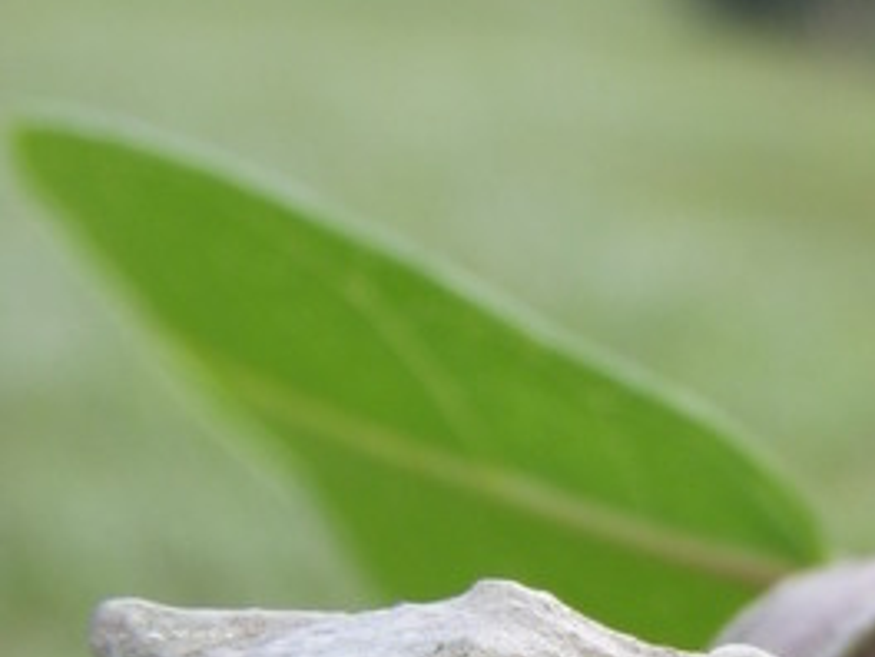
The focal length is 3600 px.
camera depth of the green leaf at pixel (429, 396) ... 0.112 m.
